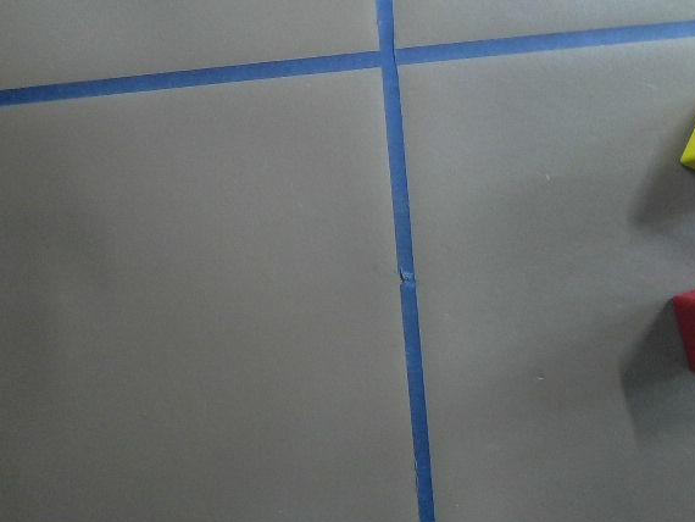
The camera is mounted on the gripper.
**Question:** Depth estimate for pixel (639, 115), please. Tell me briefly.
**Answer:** Close to 34.8 centimetres.

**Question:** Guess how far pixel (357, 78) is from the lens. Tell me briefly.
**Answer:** 34.7 centimetres, roughly.

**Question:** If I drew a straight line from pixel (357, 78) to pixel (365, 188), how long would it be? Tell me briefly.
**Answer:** Best guess: 6.6 centimetres.

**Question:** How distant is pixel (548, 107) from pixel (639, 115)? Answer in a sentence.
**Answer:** The distance is about 5.5 centimetres.

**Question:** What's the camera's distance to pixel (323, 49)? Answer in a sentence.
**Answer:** I'd estimate 34.6 centimetres.

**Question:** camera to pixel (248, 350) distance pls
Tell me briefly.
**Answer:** About 35.2 centimetres.

